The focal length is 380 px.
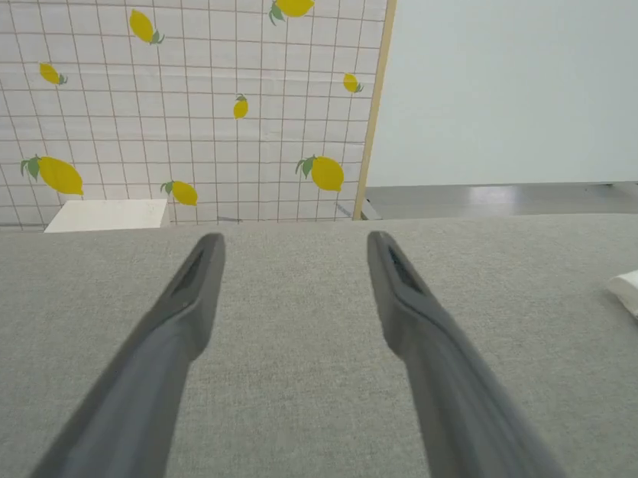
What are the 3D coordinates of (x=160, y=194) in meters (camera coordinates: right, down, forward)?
(-0.371, -0.105, 0.845)

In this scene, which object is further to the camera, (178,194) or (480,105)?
(480,105)

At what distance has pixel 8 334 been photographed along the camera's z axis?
0.22m

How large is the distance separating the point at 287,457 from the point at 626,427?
0.19 m

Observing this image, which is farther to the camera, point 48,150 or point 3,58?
point 48,150

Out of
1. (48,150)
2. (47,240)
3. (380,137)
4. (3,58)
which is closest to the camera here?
(47,240)

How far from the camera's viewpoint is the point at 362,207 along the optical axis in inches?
41.92

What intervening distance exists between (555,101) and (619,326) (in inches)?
43.75

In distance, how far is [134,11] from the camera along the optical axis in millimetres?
635

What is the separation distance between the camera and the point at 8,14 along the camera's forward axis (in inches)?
22.97

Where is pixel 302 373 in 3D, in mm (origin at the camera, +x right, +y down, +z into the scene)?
(-11, 79, 226)

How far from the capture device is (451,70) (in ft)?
3.40

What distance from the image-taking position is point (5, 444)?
0.554 ft

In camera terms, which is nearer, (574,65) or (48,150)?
(48,150)

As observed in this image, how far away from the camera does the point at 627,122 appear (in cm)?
128.3

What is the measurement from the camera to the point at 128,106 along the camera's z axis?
721mm

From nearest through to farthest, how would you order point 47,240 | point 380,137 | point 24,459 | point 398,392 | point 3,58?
point 24,459
point 398,392
point 47,240
point 3,58
point 380,137

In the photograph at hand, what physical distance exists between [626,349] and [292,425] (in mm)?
241

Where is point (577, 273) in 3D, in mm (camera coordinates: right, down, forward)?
(229, 31, 357)

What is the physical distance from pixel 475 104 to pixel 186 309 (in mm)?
1207

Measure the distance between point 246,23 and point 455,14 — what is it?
22.53 inches

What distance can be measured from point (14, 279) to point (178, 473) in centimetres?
21.3

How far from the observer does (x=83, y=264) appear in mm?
295
